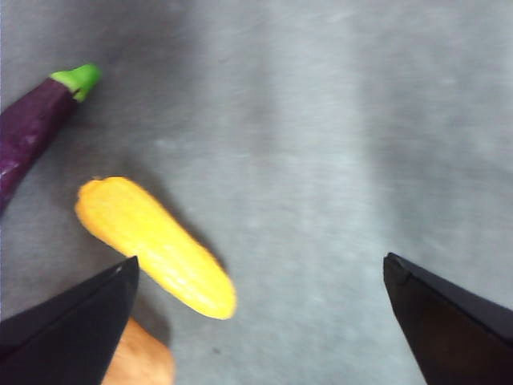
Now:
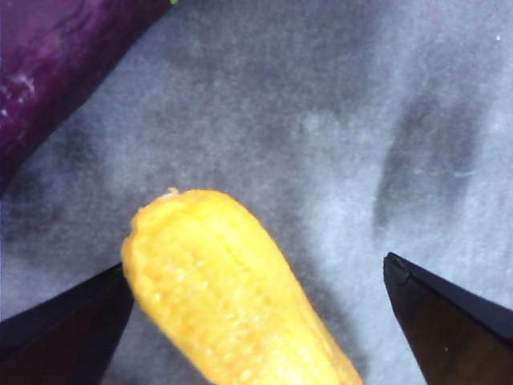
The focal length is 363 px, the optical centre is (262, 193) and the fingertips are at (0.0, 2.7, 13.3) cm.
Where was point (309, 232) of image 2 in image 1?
[173, 195]
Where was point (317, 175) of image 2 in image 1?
[168, 167]
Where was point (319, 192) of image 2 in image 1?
[172, 175]
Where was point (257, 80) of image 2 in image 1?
[127, 128]
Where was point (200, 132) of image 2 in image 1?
[104, 156]
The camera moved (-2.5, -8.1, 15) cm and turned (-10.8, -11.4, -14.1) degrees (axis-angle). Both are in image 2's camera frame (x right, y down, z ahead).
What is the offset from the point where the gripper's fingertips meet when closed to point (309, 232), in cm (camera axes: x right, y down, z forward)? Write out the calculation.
Match in image 1: (173, 195)
Lens distortion: small
With the camera's turn undone = (173, 195) rotated by (10.8, 11.4, 14.1) degrees = (256, 114)
Disparity in y = 114 - 232 = -118 px
Pixels from centre = 114 - 193 = -79 px
Depth = (focal length * move down - pixels from centre * move ahead) / disparity = (363 * (-8.1) - (-79) * 15) / (-118) = (-2940.3 - (-1185)) / (-118) = -1755.3 / (-118) = 14.9 cm
Right of the camera = (x - centre x) * depth / focal length = (309 - 262) * 14.9 / 363 = 1.9 cm
Down from the camera = (y - centre y) * depth / focal length = (232 - 193) * 14.9 / 363 = 1.6 cm
Offset = (right, down, depth) - fingertips = (1.9, 1.6, 14.9) - (0.0, 2.7, 13.3) = (1.9, -1.1, 1.6) cm
Is that point where the fingertips would close? no
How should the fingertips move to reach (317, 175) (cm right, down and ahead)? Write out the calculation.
Match in image 1: (168, 167)
Lens distortion: small
With the camera's turn undone = (168, 167) rotated by (10.8, 11.4, 14.1) degrees = (257, 85)
Disparity in y = 85 - 175 = -90 px
Pixels from centre = 85 - 193 = -108 px
Depth = (focal length * move down - pixels from centre * move ahead) / disparity = (363 * (-8.1) - (-108) * 15) / (-90) = (-2940.3 - (-1620)) / (-90) = -1320.3 / (-90) = 14.7 cm
Right of the camera = (x - centre x) * depth / focal length = (317 - 262) * 14.7 / 363 = 2.2 cm
Down from the camera = (y - centre y) * depth / focal length = (175 - 193) * 14.7 / 363 = -0.7 cm
Offset = (right, down, depth) - fingertips = (2.2, -0.7, 14.7) - (0.0, 2.7, 13.3) = (2.2, -3.4, 1.4) cm
Is that point where the fingertips would close? no
